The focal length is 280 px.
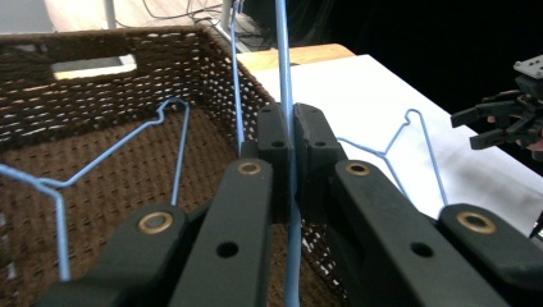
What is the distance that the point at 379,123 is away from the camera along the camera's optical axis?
0.54m

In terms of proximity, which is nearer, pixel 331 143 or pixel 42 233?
pixel 331 143

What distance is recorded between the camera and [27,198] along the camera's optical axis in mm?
262

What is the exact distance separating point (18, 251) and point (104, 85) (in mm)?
186

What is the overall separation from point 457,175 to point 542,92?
0.17 meters

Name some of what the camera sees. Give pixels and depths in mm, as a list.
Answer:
- basket (115, 77): 323 mm

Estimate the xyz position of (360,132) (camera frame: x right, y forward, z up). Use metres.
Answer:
(0.161, 0.494, 0.037)

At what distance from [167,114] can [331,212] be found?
35.2cm

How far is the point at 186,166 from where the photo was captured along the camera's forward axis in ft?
1.11

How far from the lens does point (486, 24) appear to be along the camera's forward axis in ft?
3.56

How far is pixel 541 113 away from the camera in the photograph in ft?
1.26

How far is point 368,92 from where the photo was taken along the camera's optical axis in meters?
0.61

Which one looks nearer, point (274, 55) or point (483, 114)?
point (483, 114)

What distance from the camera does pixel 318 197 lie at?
91 millimetres

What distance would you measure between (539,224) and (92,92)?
720 millimetres

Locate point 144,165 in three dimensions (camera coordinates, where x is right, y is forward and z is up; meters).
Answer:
(-0.147, 0.322, -0.015)

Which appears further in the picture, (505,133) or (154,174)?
(505,133)

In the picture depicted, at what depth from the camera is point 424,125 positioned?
1.863ft
